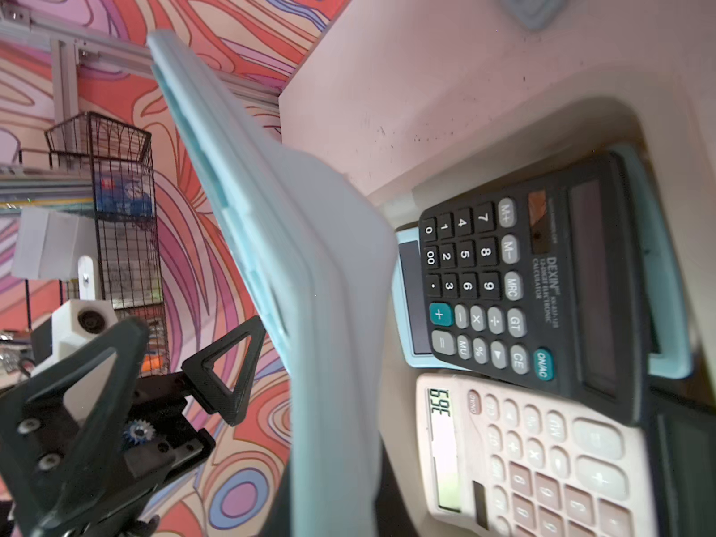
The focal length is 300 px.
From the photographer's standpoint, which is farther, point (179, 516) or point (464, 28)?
point (179, 516)

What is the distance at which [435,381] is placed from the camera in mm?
267

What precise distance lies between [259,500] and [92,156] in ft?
2.140

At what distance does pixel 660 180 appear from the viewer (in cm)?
12.4

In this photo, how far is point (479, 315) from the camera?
0.715ft

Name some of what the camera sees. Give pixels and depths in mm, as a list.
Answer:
- pink calculator (533, 461): 215 mm
- black calculator (528, 278): 186 mm

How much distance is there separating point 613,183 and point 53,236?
468 mm

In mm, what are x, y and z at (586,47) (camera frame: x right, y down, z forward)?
(183, -167, 252)

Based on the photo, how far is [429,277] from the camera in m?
0.258

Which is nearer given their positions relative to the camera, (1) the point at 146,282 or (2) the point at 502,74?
(2) the point at 502,74

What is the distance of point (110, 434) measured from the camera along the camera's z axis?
5.40 inches

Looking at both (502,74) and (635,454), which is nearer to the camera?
(635,454)

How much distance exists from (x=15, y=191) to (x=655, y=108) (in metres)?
0.571

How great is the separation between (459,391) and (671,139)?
199mm

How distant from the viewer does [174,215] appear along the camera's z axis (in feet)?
1.857

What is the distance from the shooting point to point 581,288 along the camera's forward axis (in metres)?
0.157

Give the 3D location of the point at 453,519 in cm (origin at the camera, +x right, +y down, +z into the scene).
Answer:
(8.0, 19.9, 26.0)

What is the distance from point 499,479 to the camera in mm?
80
